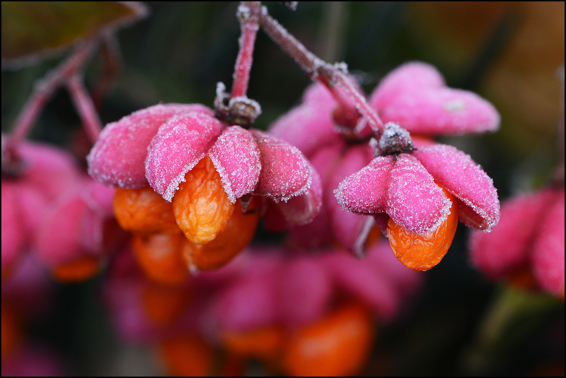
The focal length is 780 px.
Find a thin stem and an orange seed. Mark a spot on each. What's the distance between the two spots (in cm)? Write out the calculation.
Thin stem: at (321, 71), depth: about 5.1 cm
Orange seed: at (202, 203), depth: about 4.7 cm
Offset in the image plane: about 1.1 cm
Depth offset = 5.1 - 4.7 = 0.4 cm
Straight-line distance = sqrt(offset in the image plane^2 + depth offset^2) = sqrt(1.1^2 + 0.4^2) = 1.2 cm
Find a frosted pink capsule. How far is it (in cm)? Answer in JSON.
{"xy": [233, 163], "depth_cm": 4.6}
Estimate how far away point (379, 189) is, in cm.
4.6
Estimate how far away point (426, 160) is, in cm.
4.8
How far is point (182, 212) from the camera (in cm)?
4.8
